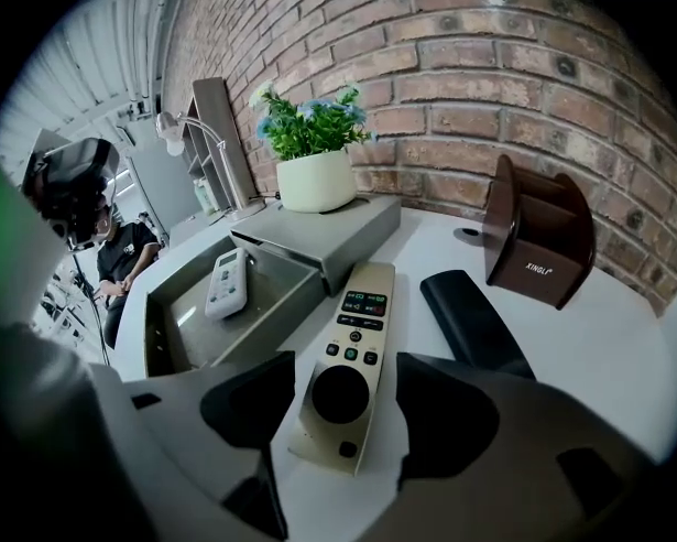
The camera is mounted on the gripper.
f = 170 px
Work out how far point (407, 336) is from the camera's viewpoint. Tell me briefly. Looks like 12.4 cm.
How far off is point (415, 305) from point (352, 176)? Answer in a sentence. It's about 20.4 cm.
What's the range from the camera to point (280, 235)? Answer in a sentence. That's 19.7 cm.
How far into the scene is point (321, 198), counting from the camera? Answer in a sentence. The camera is 21.7 cm from point (321, 198).
